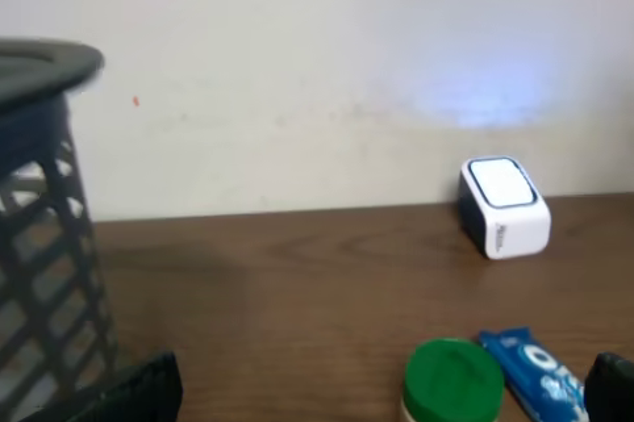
Say whether I should move up or down, in my camera's view, to point at the green-lidded jar near column 453, row 395. Reply in plain English.
Direction: down.

Does the green-lidded jar near column 453, row 395 appear on the left or right relative to the tool tip? Reply in plain English.
I'm going with right.

What is the projected distance from the fingertips to the green-lidded jar near column 453, row 395 along the approach direction? Use m. Round it. Reply in plain English.
Estimated 0.13m.

